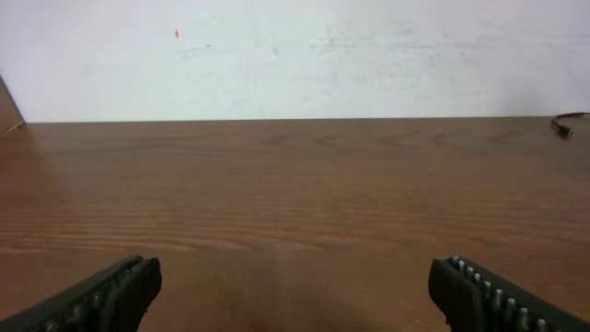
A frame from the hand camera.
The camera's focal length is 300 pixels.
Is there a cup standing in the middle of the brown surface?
No, there is not.
From where this photo was taken, how far away is the white wall at pixel (x=295, y=55)? Give it in millimeters. Answer in JSON.
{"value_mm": 555}
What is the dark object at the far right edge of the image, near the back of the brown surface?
A thin, dark, cable-like object
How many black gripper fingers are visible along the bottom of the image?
There are two black gripper fingers visible.
How far away does point (x=90, y=183) sit from the point where this was shot? Give it in millimeters. Answer in JSON.
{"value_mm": 431}
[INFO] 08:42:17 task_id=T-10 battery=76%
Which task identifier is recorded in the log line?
T-10
